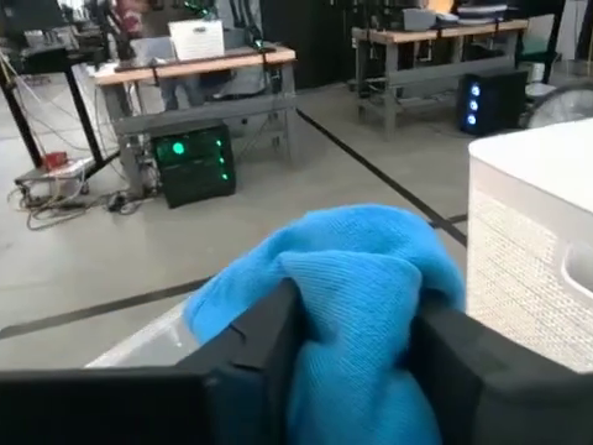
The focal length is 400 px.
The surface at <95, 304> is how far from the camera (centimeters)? 192 cm
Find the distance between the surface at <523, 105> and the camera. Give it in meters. 3.25 m
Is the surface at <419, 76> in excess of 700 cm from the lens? no
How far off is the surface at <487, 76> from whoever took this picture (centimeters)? 309 cm
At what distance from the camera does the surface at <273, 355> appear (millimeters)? 66 mm
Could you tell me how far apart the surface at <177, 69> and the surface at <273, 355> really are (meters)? 2.75 m
